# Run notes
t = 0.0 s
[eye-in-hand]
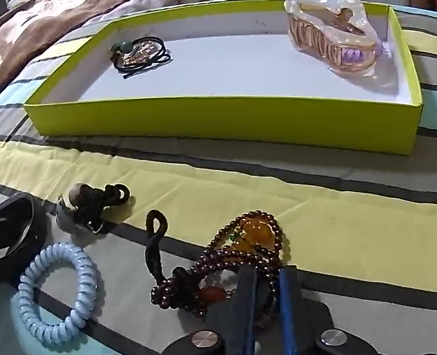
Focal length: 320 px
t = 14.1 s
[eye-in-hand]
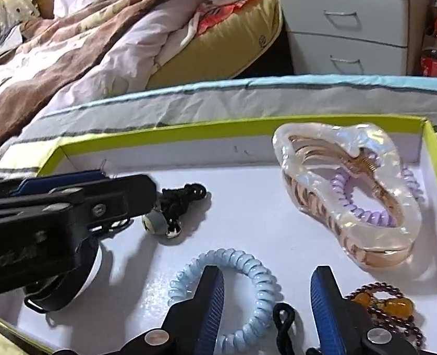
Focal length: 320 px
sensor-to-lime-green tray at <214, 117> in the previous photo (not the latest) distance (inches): 7
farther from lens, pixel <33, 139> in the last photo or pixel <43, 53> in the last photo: pixel <43, 53> in the last photo
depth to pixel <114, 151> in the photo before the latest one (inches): 8
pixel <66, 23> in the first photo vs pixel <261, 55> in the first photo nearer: pixel <261, 55> in the first photo
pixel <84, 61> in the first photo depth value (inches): 11
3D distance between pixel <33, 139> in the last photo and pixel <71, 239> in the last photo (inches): 14
